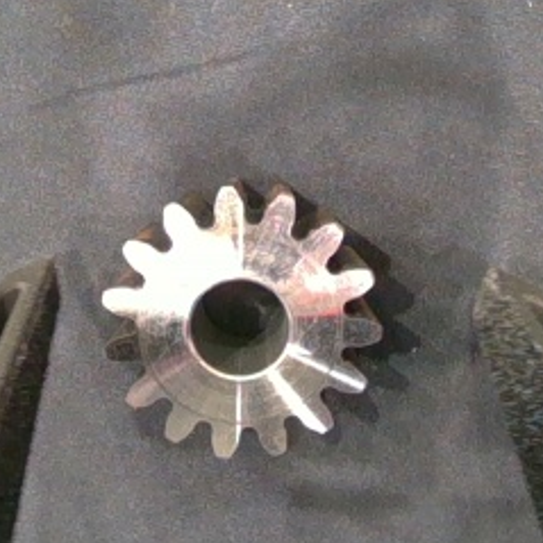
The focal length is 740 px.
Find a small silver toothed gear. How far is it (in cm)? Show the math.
Pixel: (264, 376)
Edges: (216, 200), (279, 452)
Size in pixels = sqrt((279 - 216)^2 + (452 - 200)^2) = 260 px
Real size ≈ 4.0 cm
Depth = focal length * real size / size in pixels = 740 * 4.0 / 260 = 11.4 cm
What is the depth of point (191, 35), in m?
0.125
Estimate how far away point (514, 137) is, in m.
0.126
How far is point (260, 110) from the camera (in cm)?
12.6
